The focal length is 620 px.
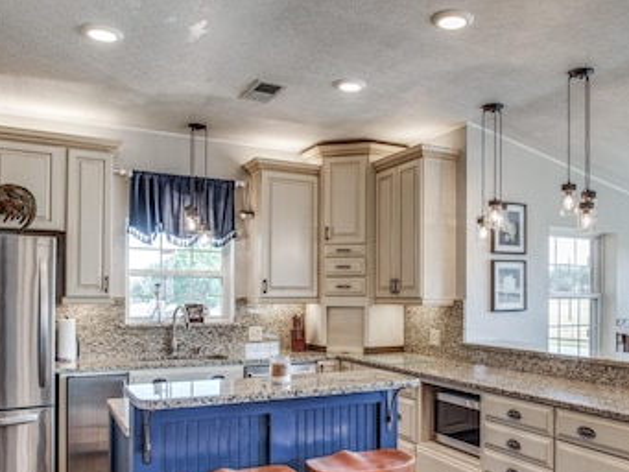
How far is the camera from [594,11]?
8.88 ft

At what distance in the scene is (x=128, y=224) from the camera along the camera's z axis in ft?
15.7

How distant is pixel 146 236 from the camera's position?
478 cm

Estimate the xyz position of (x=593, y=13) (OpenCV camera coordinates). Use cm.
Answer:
(124, -99, 272)

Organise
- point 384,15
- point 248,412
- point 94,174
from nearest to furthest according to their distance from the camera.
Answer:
point 248,412 < point 384,15 < point 94,174

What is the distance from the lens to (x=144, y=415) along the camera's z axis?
2244 mm

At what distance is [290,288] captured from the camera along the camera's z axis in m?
4.91

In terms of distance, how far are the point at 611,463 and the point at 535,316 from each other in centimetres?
230

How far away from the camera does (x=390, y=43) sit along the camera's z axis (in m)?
3.17

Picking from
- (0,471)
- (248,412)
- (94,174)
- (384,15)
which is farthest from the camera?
(94,174)

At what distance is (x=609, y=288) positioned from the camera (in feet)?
16.9

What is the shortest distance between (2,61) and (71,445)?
2.31 metres

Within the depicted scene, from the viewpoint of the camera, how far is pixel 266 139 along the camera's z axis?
201 inches

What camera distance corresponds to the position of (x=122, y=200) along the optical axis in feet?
15.8

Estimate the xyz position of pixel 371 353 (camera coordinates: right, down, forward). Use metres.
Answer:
(0.47, 0.95, 4.88)

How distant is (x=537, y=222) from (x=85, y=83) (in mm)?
3293

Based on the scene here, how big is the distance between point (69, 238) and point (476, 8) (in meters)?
3.00

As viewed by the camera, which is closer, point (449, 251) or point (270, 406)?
point (270, 406)

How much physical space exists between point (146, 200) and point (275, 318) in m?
1.39

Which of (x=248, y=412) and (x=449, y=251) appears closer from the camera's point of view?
(x=248, y=412)

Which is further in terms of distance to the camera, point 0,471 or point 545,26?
point 0,471

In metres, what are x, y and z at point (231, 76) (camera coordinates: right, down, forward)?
(-0.46, -0.90, 3.69)

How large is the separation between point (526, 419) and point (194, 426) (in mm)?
1656
